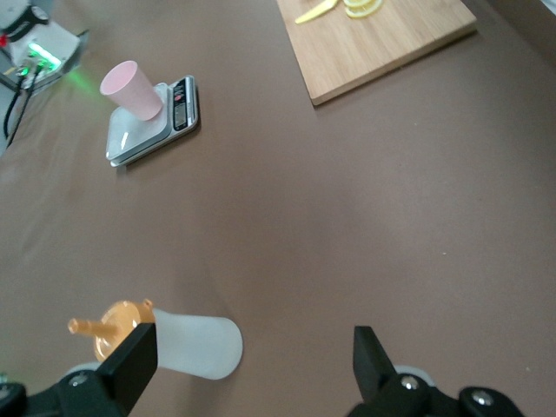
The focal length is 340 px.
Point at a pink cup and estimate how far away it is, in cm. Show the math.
Pixel: (126, 86)
Edges: (123, 106), (144, 75)
Apparent size = sqrt((144 - 123)**2 + (106 - 75)**2) = 37 px
Real size ~ 6.5 cm
Distance = focal length * real size / apparent size = 340 * 6.5 / 37 = 59.7 cm
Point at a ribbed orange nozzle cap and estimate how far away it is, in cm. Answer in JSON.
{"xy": [122, 317], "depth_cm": 28.7}
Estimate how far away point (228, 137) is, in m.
0.570
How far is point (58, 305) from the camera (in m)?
0.572
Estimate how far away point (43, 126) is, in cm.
91.2
